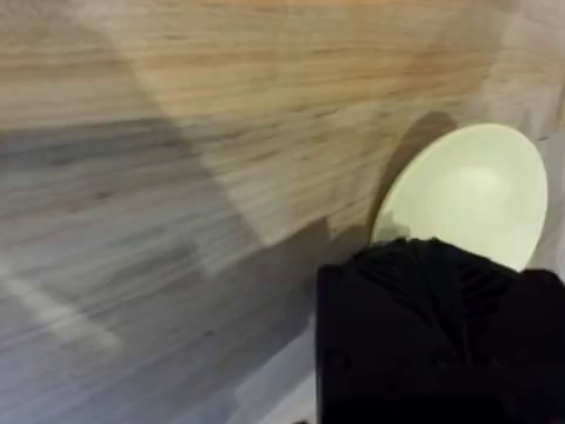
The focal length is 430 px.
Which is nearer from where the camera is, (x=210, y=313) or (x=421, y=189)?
(x=210, y=313)

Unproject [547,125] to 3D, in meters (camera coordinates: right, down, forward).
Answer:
(0.246, -0.080, 0.385)

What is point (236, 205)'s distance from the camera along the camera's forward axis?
0.132 metres

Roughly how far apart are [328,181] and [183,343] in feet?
0.253

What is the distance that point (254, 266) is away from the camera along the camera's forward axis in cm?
14.5

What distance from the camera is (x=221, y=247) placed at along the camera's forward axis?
13.2 centimetres

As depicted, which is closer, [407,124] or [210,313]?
[210,313]

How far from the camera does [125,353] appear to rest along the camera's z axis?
0.117m

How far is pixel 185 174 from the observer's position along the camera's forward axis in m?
0.117

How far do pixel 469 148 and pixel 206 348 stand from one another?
151 mm

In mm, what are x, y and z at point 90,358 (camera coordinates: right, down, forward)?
(-48, 37, 110)

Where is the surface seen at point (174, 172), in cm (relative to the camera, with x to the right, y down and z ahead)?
(-2.8, -1.0, 11.4)

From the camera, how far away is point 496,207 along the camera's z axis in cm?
21.8

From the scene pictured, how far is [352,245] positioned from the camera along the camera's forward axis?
0.196 meters

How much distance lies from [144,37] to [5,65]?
2.9 centimetres

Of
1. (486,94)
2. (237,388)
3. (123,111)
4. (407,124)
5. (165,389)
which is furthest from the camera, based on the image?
(486,94)

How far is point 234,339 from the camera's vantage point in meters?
0.147

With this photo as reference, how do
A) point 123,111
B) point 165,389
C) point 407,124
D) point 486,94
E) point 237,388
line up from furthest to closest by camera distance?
point 486,94 > point 407,124 > point 237,388 > point 165,389 > point 123,111

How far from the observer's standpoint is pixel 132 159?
0.345 ft

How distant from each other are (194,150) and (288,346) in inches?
3.64

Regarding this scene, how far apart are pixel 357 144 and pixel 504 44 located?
160mm

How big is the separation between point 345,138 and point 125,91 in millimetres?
88

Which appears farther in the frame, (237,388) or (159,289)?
(237,388)
